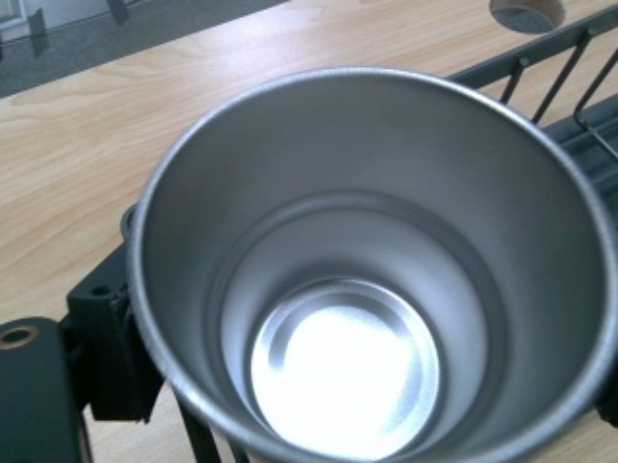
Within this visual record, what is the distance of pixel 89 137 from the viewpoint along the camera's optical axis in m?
0.255

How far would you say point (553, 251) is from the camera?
7.7 cm

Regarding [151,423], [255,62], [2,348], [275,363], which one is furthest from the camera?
[255,62]

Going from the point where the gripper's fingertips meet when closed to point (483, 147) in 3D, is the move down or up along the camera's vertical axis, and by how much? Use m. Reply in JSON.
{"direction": "up", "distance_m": 0.019}

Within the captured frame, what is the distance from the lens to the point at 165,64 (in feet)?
0.913

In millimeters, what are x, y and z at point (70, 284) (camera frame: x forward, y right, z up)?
(213, -121, -27)

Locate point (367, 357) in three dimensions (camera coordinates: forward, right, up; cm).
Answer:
(11.9, 1.7, -3.6)

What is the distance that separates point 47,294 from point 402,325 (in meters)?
0.183

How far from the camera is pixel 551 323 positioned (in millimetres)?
75

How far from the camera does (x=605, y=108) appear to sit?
19.3 cm

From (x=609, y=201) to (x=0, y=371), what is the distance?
217 millimetres

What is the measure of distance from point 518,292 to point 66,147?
26.0 centimetres

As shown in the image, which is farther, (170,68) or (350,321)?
(170,68)

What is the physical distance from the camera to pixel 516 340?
8.4 centimetres

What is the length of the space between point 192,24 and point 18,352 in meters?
1.366

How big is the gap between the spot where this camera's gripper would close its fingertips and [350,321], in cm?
2.8

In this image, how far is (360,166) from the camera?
0.317 ft

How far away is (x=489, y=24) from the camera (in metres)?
0.277

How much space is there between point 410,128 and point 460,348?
0.181 ft

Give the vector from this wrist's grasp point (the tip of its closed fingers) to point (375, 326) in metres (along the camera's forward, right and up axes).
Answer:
(0.012, 0.009, -0.026)

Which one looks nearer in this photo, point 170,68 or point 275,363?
point 275,363

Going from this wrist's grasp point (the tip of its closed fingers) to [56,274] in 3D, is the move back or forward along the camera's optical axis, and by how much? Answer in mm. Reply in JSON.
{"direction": "forward", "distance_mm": 104}

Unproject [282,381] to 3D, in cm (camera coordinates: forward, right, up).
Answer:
(11.6, -0.7, -4.2)

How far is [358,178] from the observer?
0.098 m

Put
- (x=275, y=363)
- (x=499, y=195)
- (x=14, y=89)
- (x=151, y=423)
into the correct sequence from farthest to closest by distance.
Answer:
(x=14, y=89) > (x=151, y=423) > (x=275, y=363) > (x=499, y=195)
